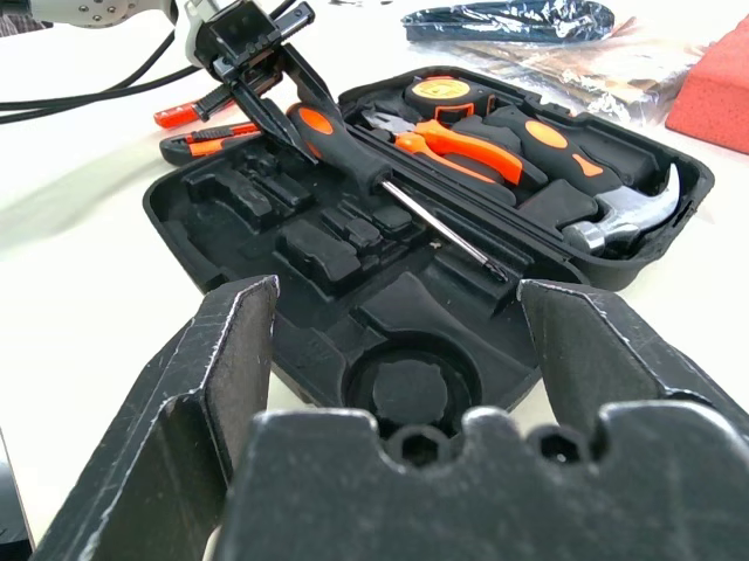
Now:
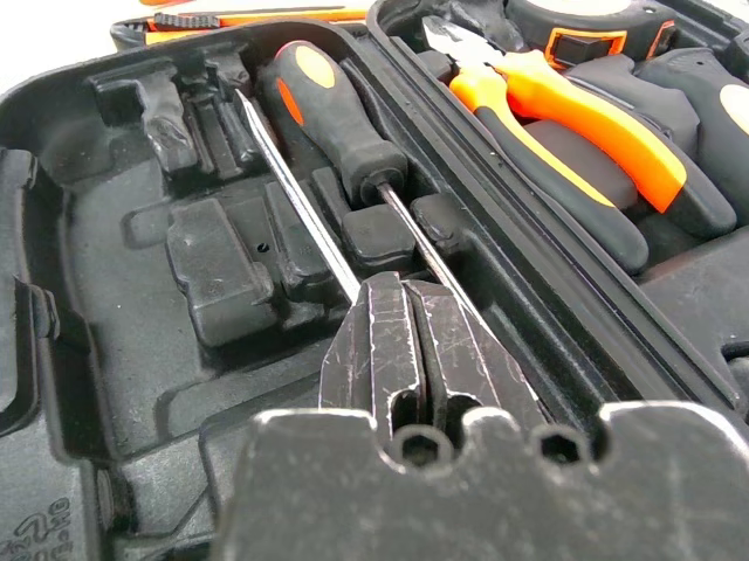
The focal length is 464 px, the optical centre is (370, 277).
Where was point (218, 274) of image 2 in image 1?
[324, 250]
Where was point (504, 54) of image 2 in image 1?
[415, 124]
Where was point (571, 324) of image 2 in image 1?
[494, 230]
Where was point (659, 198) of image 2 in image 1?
[513, 177]
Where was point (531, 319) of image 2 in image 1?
[477, 235]
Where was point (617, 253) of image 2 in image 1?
[503, 201]
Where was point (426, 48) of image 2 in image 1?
[372, 128]
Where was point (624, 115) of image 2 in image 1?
[486, 143]
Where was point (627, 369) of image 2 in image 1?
[522, 239]
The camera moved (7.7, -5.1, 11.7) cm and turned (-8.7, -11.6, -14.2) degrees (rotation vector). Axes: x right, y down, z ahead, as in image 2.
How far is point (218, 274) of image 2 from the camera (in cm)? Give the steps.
In image 1: (324, 250)
Lens distortion: small
Corrected for the turn = (324, 250) rotated by (8.7, 11.6, 14.2) degrees = (435, 179)
Parallax in x = 435 - 218 = 217 px
Pixels from centre = 435 - 370 = 65 px
Depth = (focal length × move right - pixels from centre × move ahead) / parallax = (464 × 7.7 - 65 × 11.7) / 217 = (3572.8 - 760.5) / 217 = 2812.3 / 217 = 13.0 cm
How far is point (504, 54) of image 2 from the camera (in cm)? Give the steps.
In image 1: (415, 124)
Lens distortion: small
Corrected for the turn = (415, 124) rotated by (8.7, 11.6, 14.2) degrees = (569, 62)
Parallax in x = 569 - 504 = 65 px
Pixels from centre = 569 - 370 = 199 px
Depth = (focal length × move right - pixels from centre × move ahead) / parallax = (464 × 7.7 - 199 × 11.7) / 65 = (3572.8 - 2328.3) / 65 = 1244.5 / 65 = 19.1 cm
